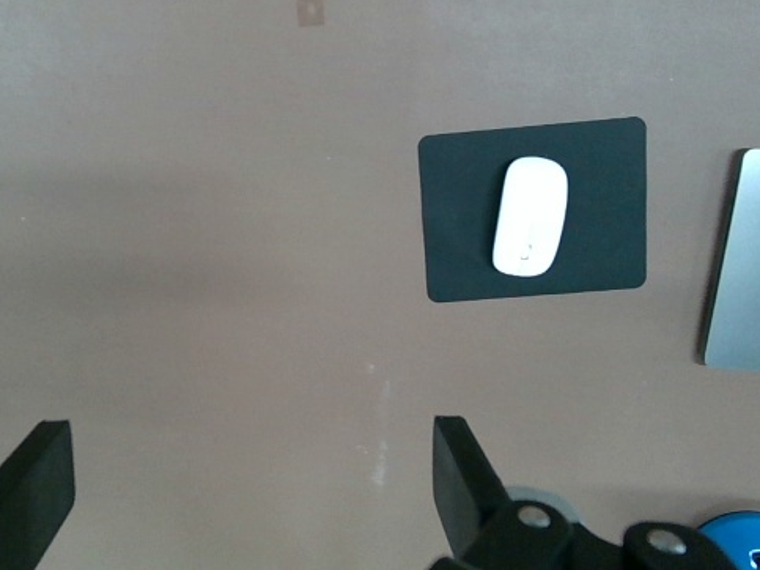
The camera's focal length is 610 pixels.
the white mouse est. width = 58 millimetres.
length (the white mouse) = 113 millimetres.
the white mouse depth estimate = 553 millimetres.
